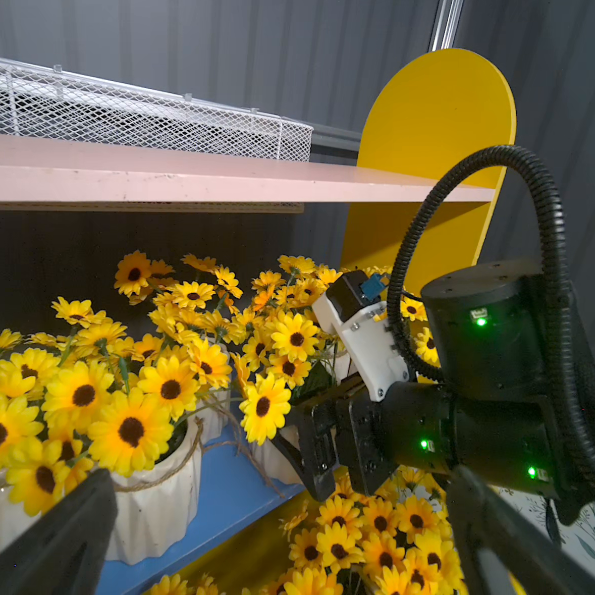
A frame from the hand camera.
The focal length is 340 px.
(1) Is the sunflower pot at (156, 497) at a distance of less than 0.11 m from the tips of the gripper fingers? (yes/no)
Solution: no
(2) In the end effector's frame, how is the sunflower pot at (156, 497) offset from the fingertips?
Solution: left: 0.086 m, down: 0.139 m, forward: 0.089 m
